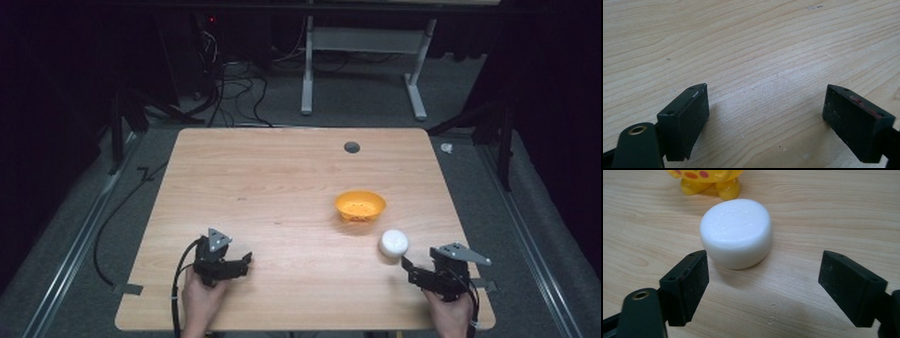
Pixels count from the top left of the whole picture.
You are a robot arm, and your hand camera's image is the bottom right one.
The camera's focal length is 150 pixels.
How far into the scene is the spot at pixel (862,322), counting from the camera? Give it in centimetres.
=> roughly 6.8 centimetres
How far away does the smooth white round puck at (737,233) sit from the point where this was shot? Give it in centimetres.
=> roughly 12.2 centimetres
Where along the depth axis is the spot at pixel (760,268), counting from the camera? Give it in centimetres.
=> roughly 14.4 centimetres
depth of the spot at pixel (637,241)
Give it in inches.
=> roughly 7.0 inches
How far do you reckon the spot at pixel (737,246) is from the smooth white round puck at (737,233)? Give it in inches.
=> roughly 0.4 inches
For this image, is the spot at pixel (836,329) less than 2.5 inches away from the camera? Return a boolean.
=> false
